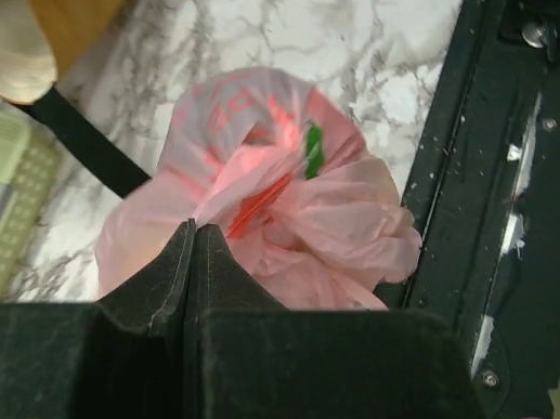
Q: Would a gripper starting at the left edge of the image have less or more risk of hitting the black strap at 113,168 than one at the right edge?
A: more
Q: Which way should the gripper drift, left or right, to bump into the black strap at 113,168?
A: left
